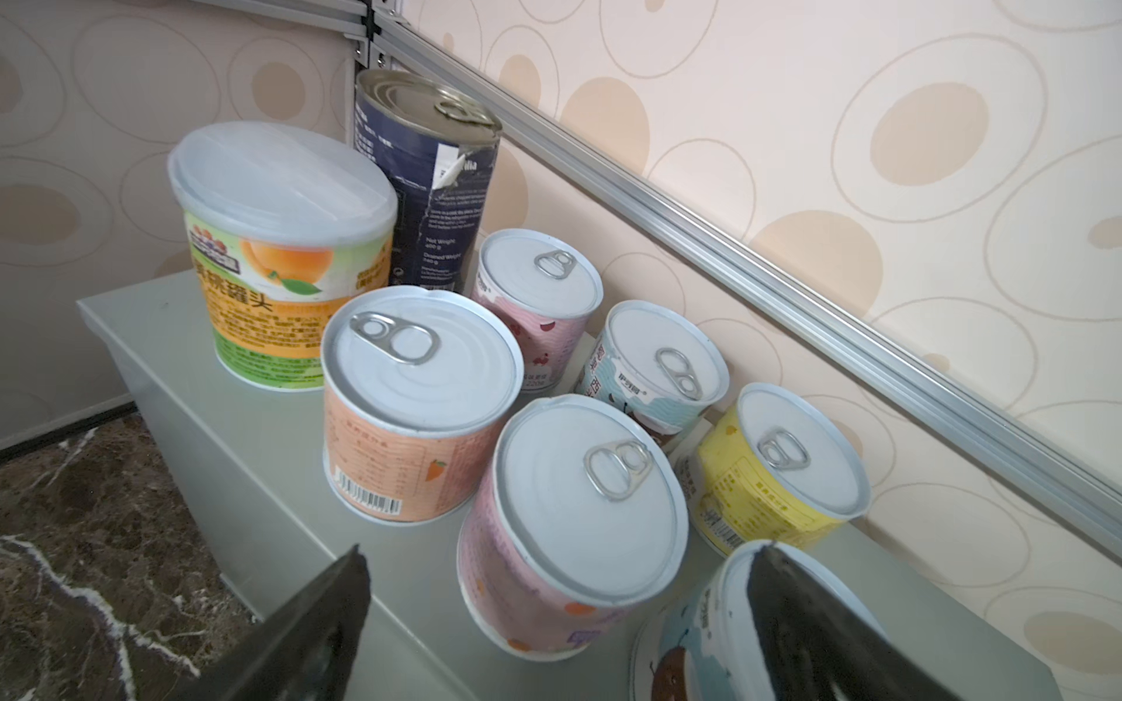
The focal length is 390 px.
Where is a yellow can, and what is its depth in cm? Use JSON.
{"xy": [773, 478], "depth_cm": 18.1}
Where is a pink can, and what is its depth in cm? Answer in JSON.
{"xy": [539, 285], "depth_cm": 21.7}
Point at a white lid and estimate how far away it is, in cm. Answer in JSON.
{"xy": [278, 183], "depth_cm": 14.6}
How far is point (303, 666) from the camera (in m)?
0.072
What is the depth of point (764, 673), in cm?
11.7
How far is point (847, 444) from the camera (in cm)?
21.4
